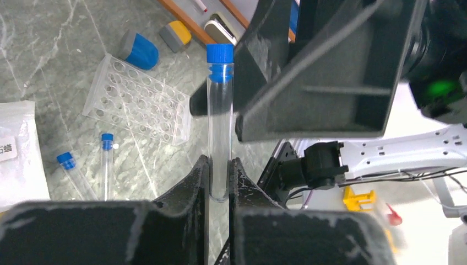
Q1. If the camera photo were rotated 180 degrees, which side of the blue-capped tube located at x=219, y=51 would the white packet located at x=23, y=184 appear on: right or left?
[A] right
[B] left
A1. A

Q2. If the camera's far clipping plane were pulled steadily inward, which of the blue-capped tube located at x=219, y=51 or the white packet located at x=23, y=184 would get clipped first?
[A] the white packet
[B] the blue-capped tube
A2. A

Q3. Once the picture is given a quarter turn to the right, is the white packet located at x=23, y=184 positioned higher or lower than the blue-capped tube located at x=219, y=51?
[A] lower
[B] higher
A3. B

